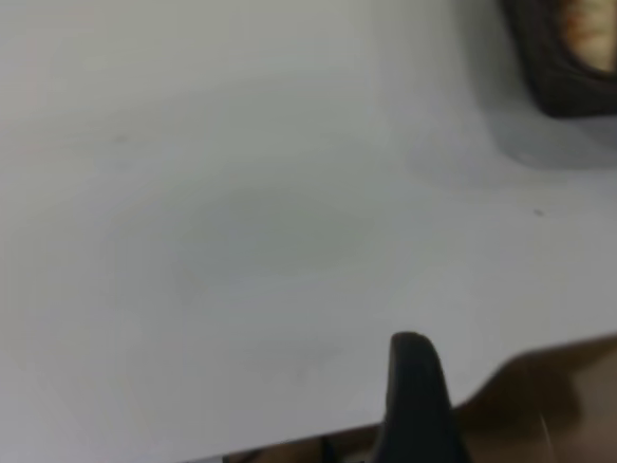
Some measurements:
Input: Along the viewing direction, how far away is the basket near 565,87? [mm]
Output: 421 mm.
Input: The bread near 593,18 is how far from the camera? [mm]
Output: 419 mm.
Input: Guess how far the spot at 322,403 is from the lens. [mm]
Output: 403 mm.
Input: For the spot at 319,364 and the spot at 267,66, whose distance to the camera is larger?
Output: The spot at 267,66.
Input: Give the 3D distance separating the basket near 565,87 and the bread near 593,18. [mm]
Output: 46 mm.
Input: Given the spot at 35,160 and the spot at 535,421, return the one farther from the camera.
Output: The spot at 535,421.
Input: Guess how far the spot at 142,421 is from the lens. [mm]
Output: 400 mm.
